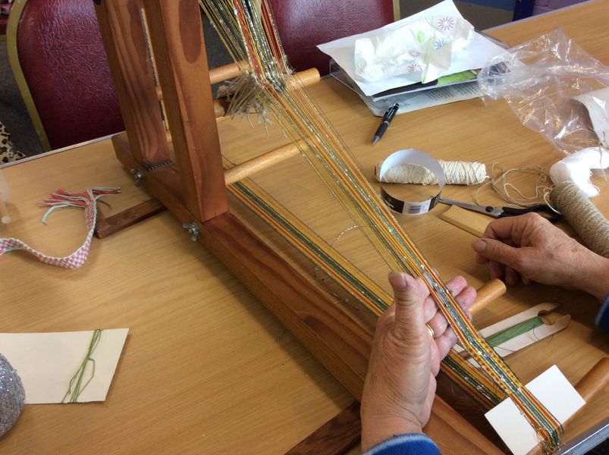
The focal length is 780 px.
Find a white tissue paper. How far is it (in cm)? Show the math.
Location: (412, 49)
Edge pixels: (355, 66), (473, 32)
Apparent size = √((473 - 355)² + (66 - 32)²) = 123 px
Real size ≈ 20.2 cm
Distance = focal length · real size / apparent size = 780 · 20.2 / 123 = 128.1 cm
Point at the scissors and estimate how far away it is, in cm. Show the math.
Location: (504, 211)
Edge pixels: (437, 200), (560, 215)
Apparent size = √((560 - 437)² + (215 - 200)²) = 124 px
Real size ≈ 16.7 cm
Distance = focal length · real size / apparent size = 780 · 16.7 / 124 = 105.0 cm
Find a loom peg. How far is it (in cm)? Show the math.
Location: (262, 162)
Edge pixels: (224, 179), (304, 143)
Apparent size = √((304 - 224)² + (179 - 143)²) = 88 px
Real size ≈ 11.9 cm
Distance = focal length · real size / apparent size = 780 · 11.9 / 88 = 105.5 cm
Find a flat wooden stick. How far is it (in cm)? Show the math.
Location: (127, 218)
Edge pixels: (95, 232), (161, 203)
Apparent size = √((161 - 95)² + (232 - 203)²) = 72 px
Real size ≈ 9.7 cm
Distance = focal length · real size / apparent size = 780 · 9.7 / 72 = 105.1 cm
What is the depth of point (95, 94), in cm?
132.3
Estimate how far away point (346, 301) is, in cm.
94.3
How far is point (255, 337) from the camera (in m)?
0.910
